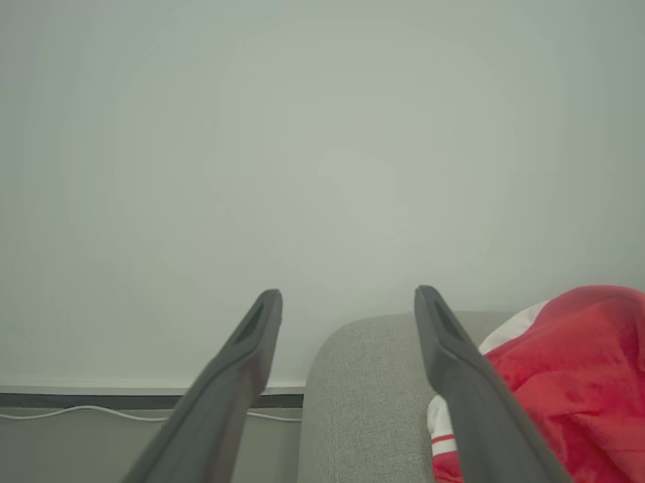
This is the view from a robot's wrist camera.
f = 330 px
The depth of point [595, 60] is 44.8 cm.
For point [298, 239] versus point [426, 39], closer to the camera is point [426, 39].
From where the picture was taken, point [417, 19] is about 44.4 cm away.
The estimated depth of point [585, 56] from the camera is 44.8 cm.
